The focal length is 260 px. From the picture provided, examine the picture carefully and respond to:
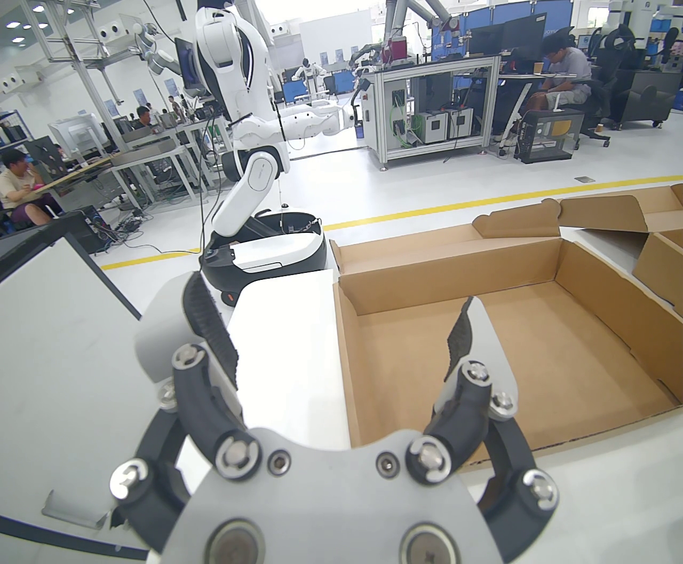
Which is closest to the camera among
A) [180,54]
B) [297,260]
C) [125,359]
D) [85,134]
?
[125,359]

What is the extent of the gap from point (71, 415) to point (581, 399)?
0.606m

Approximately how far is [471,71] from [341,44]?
2517 millimetres

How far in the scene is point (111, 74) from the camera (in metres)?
3.629

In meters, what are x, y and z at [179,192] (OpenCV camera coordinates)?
(-2.185, -1.328, 3.564)

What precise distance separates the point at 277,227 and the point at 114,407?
4.527ft

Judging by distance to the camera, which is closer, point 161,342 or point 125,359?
point 161,342

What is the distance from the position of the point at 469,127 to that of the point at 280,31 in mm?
3640

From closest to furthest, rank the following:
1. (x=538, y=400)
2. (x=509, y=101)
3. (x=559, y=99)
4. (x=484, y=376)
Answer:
(x=484, y=376), (x=538, y=400), (x=559, y=99), (x=509, y=101)

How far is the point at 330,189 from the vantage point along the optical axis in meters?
2.681

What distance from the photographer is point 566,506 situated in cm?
17.7

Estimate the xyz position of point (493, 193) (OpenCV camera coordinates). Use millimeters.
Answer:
(1347, -769, 2085)

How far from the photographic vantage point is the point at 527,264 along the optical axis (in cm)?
34.6

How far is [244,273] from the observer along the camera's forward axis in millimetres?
1345

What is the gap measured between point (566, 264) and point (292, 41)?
18.059 ft

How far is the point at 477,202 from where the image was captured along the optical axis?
79.37 inches

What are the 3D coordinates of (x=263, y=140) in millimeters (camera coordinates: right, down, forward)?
(-275, -580, 1005)

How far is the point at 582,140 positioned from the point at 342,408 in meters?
4.137

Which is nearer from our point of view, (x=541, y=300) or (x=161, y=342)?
(x=161, y=342)

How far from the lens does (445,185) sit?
7.657ft

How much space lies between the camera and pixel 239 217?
134.1 centimetres

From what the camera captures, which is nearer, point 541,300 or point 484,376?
point 484,376

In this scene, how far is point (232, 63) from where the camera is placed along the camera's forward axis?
33.57 inches
